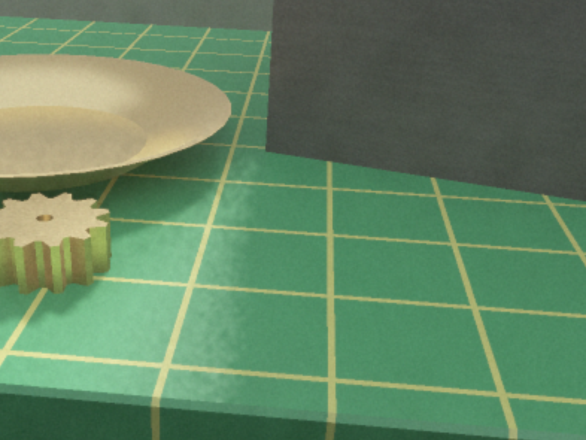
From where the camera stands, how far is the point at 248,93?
520mm

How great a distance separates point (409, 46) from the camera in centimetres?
38.1

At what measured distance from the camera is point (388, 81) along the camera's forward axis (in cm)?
39.0

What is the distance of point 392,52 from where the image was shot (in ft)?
1.259

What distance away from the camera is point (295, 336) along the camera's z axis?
0.261 meters

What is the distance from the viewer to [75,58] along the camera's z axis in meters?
0.487

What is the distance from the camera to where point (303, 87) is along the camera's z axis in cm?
40.2

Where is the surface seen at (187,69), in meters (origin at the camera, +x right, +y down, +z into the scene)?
(-0.076, -0.107, 0.567)

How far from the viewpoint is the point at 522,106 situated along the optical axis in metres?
0.377

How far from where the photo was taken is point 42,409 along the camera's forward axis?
0.227 meters
